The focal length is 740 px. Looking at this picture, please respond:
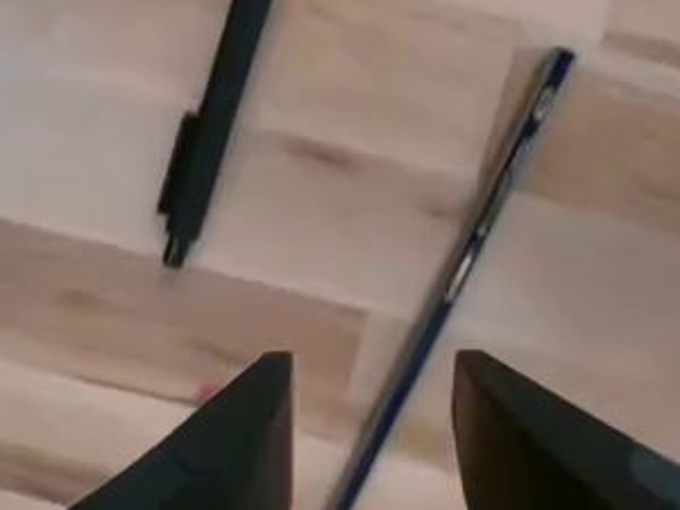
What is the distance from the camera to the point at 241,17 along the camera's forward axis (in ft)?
0.638

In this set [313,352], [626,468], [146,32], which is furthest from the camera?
[313,352]

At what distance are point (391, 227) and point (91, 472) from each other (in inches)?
4.77

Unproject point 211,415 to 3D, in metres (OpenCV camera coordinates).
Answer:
(-0.014, 0.018, 0.080)

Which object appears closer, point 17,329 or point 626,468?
point 626,468

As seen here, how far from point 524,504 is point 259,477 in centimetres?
3.0

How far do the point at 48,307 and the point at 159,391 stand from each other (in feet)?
0.136

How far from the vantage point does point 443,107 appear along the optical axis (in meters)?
0.204

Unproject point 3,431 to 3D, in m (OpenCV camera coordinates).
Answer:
(-0.105, 0.055, 0.224)

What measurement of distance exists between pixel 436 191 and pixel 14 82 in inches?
4.79

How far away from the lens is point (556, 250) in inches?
8.43

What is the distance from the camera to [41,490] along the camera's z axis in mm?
229

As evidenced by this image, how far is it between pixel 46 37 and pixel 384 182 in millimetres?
101

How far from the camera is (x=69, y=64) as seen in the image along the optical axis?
0.200 m

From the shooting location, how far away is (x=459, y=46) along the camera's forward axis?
201 millimetres

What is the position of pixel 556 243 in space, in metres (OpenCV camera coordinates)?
(0.062, -0.003, 0.213)

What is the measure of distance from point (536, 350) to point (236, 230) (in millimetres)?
95

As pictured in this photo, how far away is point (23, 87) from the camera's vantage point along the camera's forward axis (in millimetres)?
201

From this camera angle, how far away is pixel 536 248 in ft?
0.701

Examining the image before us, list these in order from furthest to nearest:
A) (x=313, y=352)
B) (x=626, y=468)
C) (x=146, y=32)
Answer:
(x=313, y=352) > (x=146, y=32) > (x=626, y=468)

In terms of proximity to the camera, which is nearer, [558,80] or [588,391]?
[558,80]

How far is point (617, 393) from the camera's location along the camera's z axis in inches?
8.84

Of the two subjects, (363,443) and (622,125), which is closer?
(622,125)
